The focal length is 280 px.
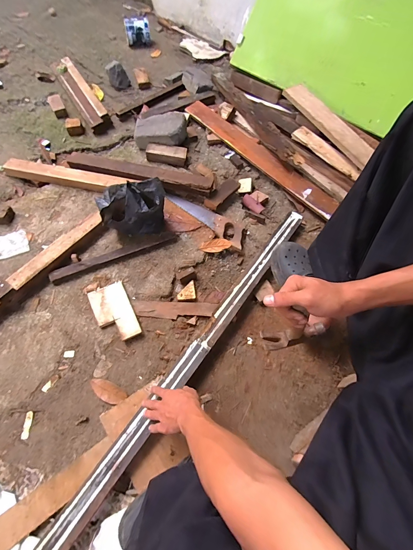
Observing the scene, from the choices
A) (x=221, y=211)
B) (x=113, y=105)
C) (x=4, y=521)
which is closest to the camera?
(x=4, y=521)

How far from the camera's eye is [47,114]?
1201mm

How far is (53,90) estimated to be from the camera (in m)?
1.277

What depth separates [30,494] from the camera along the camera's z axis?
1.952ft

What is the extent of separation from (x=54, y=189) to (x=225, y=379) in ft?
2.903

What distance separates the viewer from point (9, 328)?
2.496 feet

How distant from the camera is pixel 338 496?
0.298 meters

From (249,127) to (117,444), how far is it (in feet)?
3.889

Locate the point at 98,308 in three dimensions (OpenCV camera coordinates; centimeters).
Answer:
(-30.6, 9.4, 78.7)

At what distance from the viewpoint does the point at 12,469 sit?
62.1 cm

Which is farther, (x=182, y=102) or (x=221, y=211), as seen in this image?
(x=182, y=102)

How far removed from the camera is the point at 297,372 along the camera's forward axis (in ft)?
2.466

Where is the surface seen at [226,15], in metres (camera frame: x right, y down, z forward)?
(0.103, -1.367, 1.460)

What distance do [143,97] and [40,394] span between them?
1279mm

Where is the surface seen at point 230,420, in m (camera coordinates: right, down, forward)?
(0.061, 0.370, 0.705)

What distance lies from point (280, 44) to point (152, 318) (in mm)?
1367

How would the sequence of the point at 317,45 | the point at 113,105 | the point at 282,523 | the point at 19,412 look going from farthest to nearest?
the point at 113,105, the point at 317,45, the point at 19,412, the point at 282,523

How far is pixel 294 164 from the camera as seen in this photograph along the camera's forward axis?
1.031 metres

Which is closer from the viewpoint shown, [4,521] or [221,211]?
[4,521]

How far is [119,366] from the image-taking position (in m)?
0.737

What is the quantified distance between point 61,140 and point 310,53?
110.7 centimetres

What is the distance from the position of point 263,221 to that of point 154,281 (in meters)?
0.430

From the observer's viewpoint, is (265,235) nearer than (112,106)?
Yes
